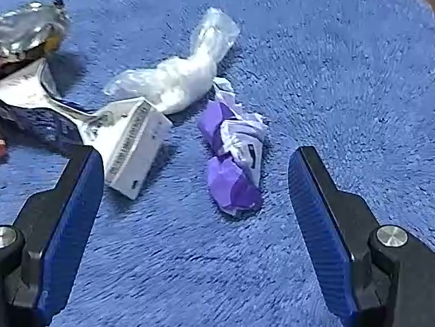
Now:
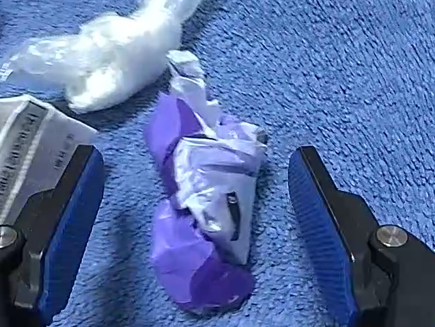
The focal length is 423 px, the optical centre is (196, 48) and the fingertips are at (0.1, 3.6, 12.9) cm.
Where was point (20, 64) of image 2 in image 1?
[121, 85]
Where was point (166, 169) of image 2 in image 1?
[215, 137]
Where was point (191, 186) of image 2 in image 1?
[230, 142]
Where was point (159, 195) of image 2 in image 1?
[207, 159]
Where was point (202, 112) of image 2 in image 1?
[234, 108]
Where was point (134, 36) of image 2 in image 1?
[191, 70]
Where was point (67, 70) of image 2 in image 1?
[151, 90]
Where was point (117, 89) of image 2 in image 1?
[181, 101]
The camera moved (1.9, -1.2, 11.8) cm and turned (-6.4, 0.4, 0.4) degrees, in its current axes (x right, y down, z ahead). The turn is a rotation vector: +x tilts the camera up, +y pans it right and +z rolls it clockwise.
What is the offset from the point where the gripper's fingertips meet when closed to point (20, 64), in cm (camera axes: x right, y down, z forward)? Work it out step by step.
Same point in image 1: (121, 85)
Lens distortion: too large to triangulate
Depth ~ 15.6 cm
Right of the camera ~ -6.9 cm
Down from the camera ~ 0.6 cm
From the fingertips = (right, down, depth) - fingertips = (-6.9, 0.6, 15.6) - (0.1, 3.6, 12.9) = (-7.0, -3.0, 2.7) cm
If I closed now, would that point be between the fingertips? no
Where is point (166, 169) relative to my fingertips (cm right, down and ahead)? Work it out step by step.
Same point in image 1: (215, 137)
Lens distortion: small
With the camera's turn undone = (215, 137) rotated by (6.4, -0.4, -0.4) degrees = (212, 88)
Disparity in y = 88 - 169 = -81 px
Pixels from centre = 88 - 48 = 40 px
Depth = (focal length * move down - pixels from centre * move ahead) / disparity = (423 * (-1.2) - 40 * 11.8) / (-81) = (-507.6 - 472) / (-81) = -979.6 / (-81) = 12.1 cm
Right of the camera = (x - centre x) * depth / focal length = (166 - 196) * 12.1 / 423 = -0.9 cm
Down from the camera = (y - centre y) * depth / focal length = (169 - 48) * 12.1 / 423 = 3.5 cm
From the fingertips = (right, down, depth) - fingertips = (-0.9, 3.5, 12.1) - (0.1, 3.6, 12.9) = (-1.0, -0.1, -0.8) cm
If I closed now, would that point be between the fingertips? yes
